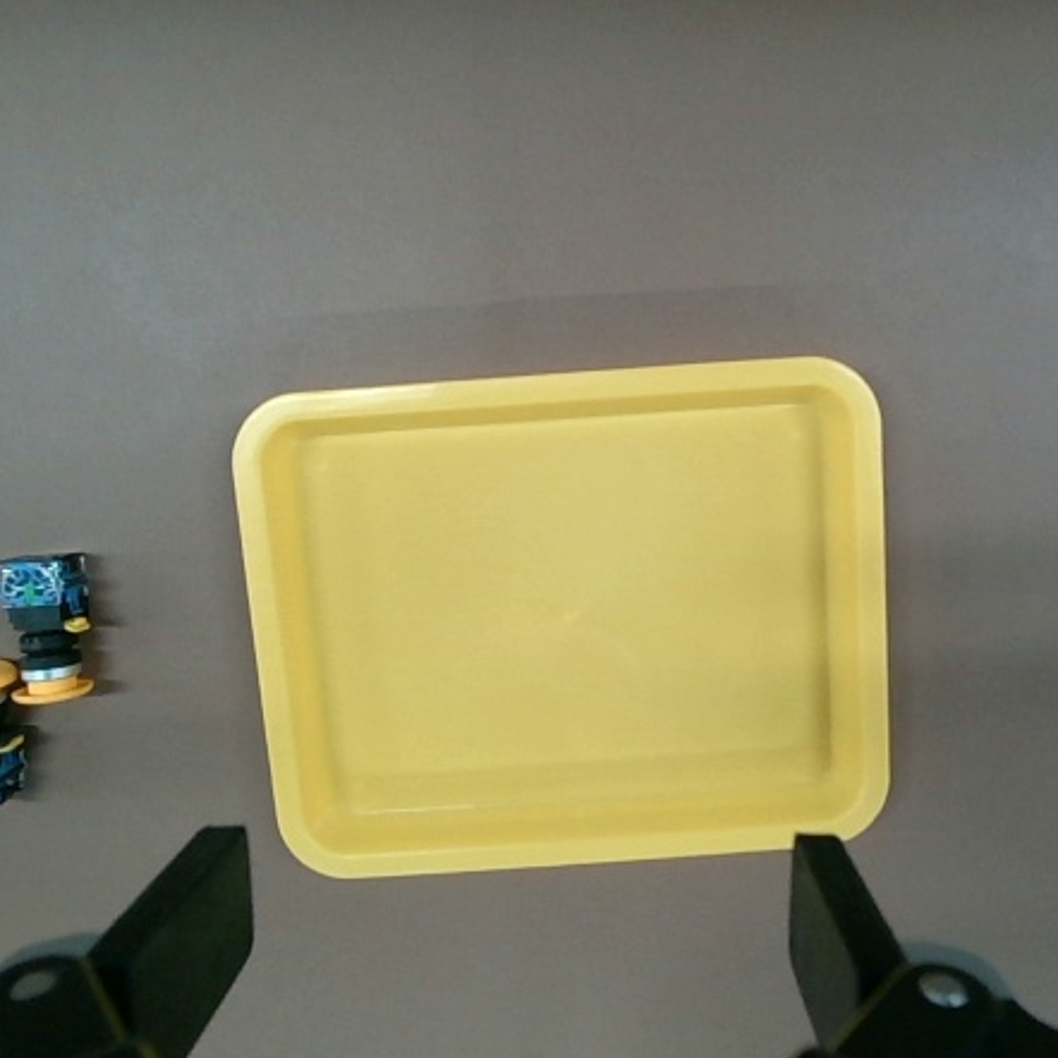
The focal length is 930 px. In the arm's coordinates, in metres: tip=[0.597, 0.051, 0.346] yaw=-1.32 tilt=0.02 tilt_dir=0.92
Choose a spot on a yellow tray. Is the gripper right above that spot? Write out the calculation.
Yellow tray: at (563, 623)
Spot straight below the gripper: (572, 561)
Offset right in the picture ≈ -0.006 m
Offset up in the picture ≈ -0.035 m
Picture right, in the arm's axes = (cos(yaw), sin(yaw)) = (cos(-1.32), sin(-1.32)) = (0.248, -0.969)
Picture up, in the arm's axes = (-sin(yaw), cos(yaw)) = (0.969, 0.248)
Move = offset right × picture right + offset up × picture up = -0.006 × (0.248, -0.969) + (-0.035) × (0.969, 0.248) = (-0.035, -0.003) m
Goal = tip + move = (0.597, 0.051) + (-0.035, -0.003) = (0.562, 0.048) m
Distance to move = √((-0.035)² + (-0.003)²) = 0.035 m
Lined up (within 0.02 m)? 0.035 ≥ 0.02, so no
